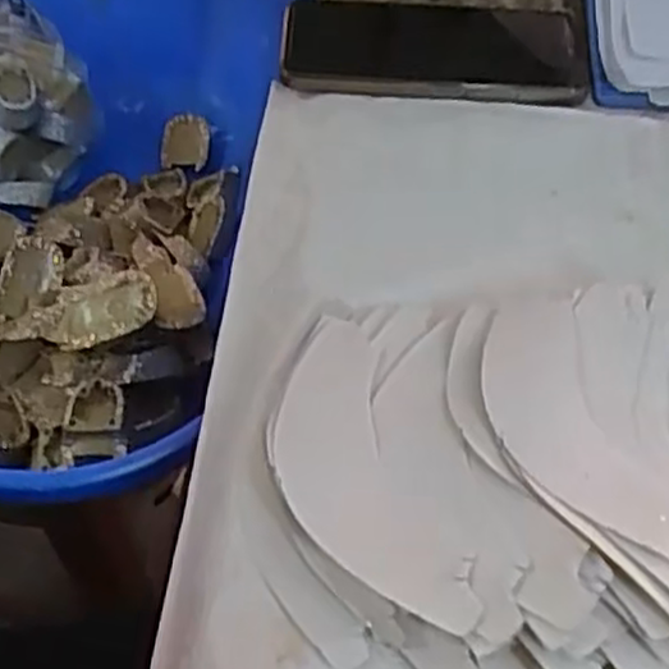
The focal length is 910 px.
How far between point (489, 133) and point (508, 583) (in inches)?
10.22

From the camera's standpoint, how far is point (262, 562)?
32.2 centimetres

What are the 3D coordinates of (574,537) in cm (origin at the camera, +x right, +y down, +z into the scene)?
(7.3, 6.2, 28.6)

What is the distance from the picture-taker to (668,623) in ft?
0.902

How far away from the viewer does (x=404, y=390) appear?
1.117ft

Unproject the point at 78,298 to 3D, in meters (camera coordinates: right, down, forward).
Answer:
(-0.163, -0.023, 0.572)

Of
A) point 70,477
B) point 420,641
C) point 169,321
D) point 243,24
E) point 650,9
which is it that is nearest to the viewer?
point 420,641

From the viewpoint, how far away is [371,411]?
33.4cm

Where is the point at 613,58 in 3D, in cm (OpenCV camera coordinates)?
(14.8, -14.7, 48.7)

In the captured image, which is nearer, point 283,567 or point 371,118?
point 283,567

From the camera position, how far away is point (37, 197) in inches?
29.68

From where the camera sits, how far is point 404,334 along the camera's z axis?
36.0 centimetres

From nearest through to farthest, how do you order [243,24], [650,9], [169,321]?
[650,9]
[169,321]
[243,24]

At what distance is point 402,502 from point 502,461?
3.6cm

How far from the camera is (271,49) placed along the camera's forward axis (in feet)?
2.713

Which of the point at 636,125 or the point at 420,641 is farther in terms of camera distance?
the point at 636,125

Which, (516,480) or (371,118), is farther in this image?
(371,118)

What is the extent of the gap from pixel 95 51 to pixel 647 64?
1.958 feet

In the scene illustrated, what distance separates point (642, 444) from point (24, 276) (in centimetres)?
44.8

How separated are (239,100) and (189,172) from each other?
0.298 ft

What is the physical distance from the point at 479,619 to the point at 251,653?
0.076 metres

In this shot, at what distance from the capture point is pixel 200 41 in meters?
0.871

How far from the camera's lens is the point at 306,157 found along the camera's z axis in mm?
458
